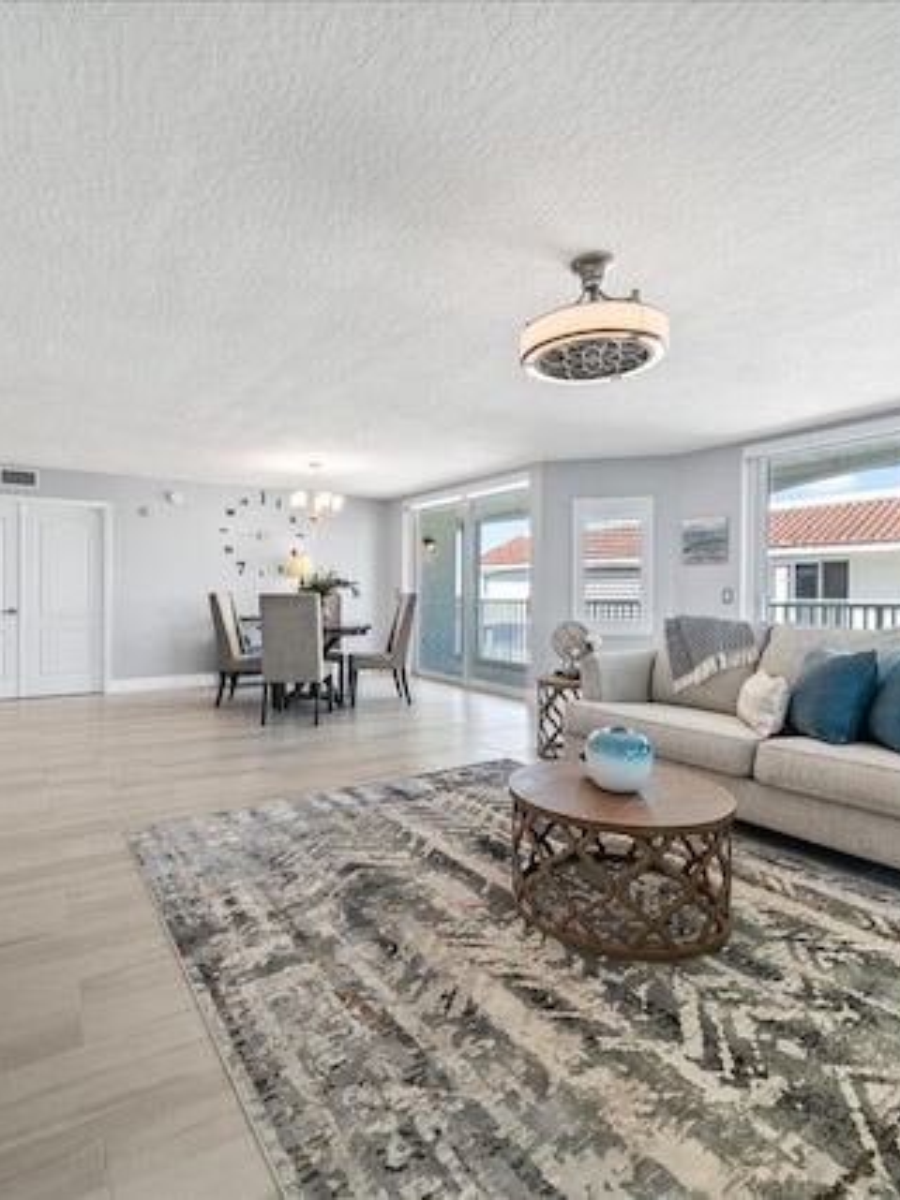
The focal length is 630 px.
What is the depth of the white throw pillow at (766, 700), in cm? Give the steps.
Edges: (761, 669), (761, 738)
Physical size ≈ 31.3 cm
Size in the image = 738 − 669 = 69 px
Depth = focal length × physical size / size in the image = 630 × 31.3 / 69 = 285.8 cm
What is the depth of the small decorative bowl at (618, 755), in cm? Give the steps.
Edges: (581, 758), (654, 758)
Physical size ≈ 24.1 cm
Size in the image = 654 − 581 = 73 px
Depth = focal length × physical size / size in the image = 630 × 24.1 / 73 = 208.0 cm
